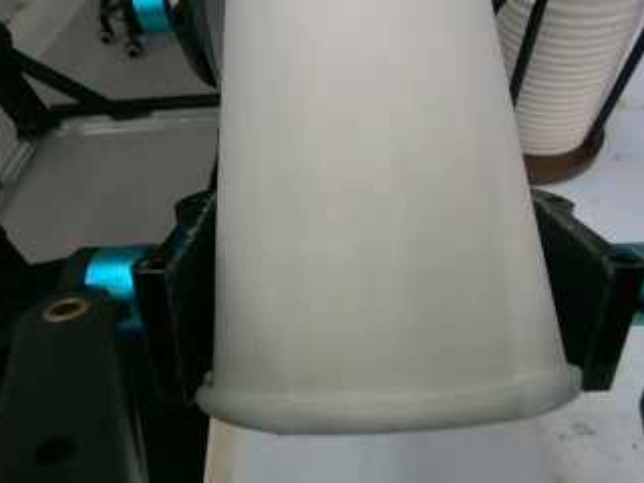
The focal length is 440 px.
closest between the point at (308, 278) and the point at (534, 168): the point at (308, 278)
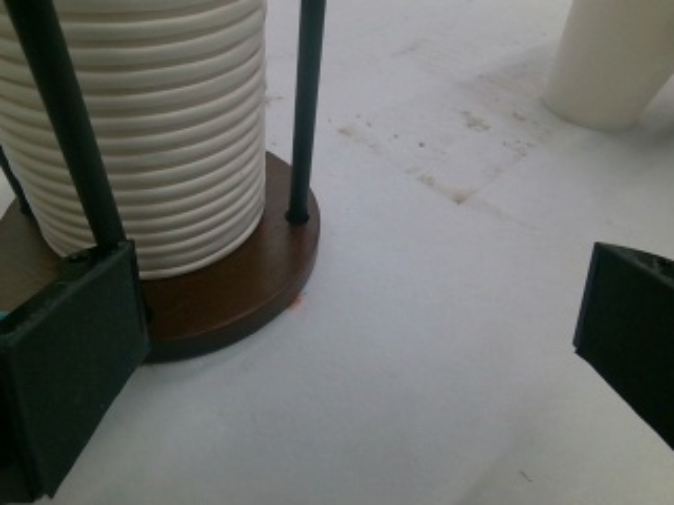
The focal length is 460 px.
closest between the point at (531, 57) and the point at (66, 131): the point at (66, 131)
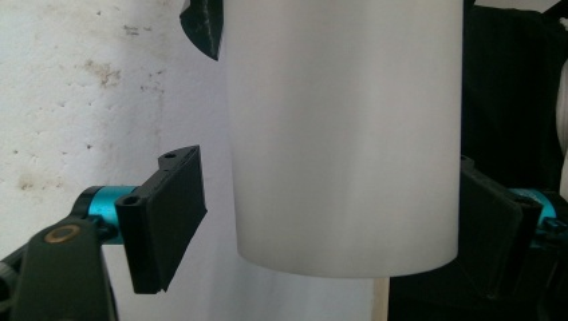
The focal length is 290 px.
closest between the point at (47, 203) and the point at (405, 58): the point at (405, 58)
